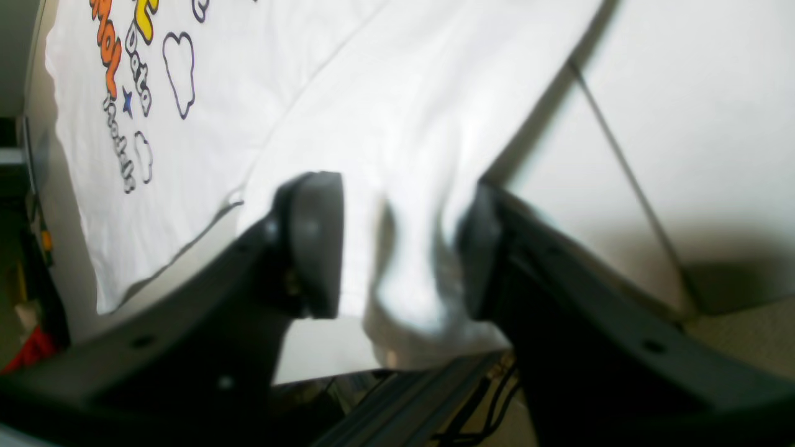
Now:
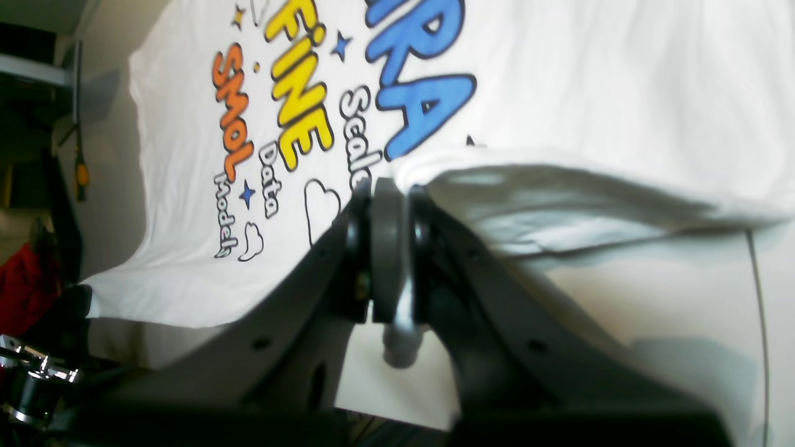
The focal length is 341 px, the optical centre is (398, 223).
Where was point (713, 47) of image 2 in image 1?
out of view
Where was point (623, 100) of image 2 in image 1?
out of view
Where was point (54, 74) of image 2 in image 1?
[13, 155]
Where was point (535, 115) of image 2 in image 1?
out of view
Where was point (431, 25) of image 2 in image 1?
out of view
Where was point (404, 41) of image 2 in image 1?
out of view
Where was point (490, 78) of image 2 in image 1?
out of view
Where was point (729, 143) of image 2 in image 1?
out of view
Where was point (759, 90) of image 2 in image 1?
out of view
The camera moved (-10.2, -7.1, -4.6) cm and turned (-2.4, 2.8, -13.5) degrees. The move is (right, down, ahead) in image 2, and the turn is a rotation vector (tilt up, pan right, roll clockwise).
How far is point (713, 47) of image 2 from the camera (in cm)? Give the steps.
In image 1: out of view, so can't triangulate
Depth: about 14.6 cm
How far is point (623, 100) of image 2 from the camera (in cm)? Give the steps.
In image 1: out of view, so can't triangulate
Depth: about 16.4 cm
